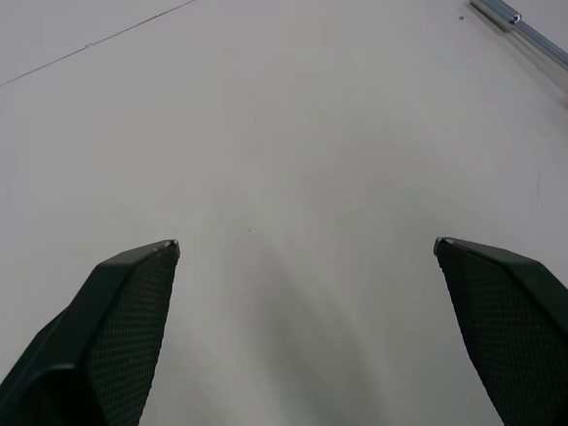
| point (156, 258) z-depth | 0.084 metres. |
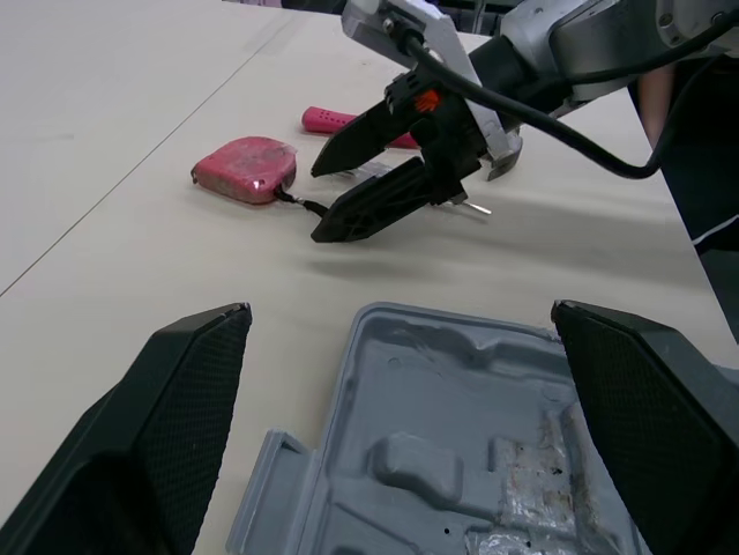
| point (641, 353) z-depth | 0.071 metres. |
